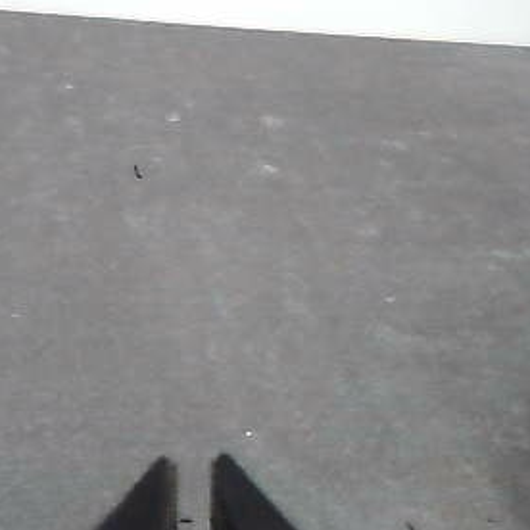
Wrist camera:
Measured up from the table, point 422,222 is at 0 centimeters.
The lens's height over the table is 21 centimeters.
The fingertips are 12 centimeters off the table.
